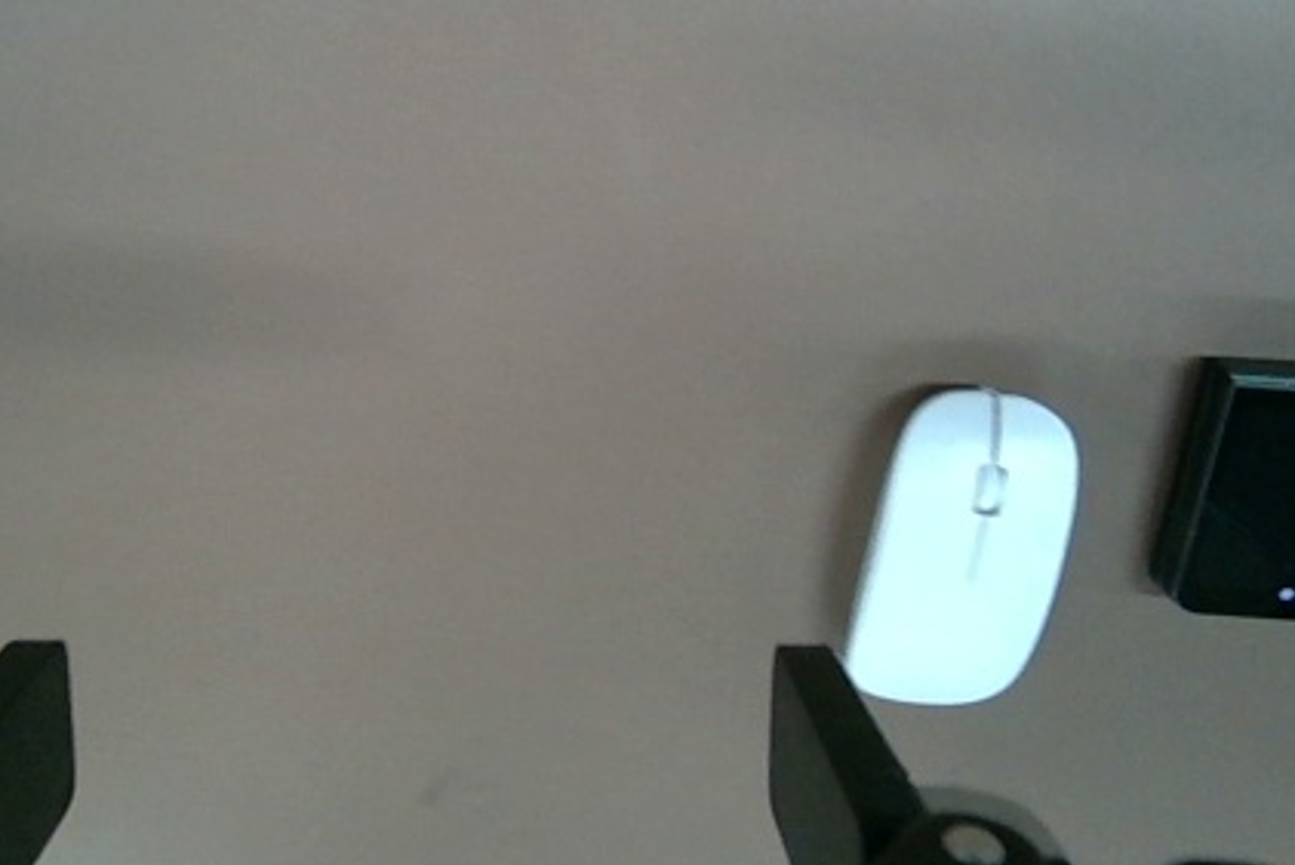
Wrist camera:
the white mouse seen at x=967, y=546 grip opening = 59 mm
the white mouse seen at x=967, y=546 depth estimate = 364 mm
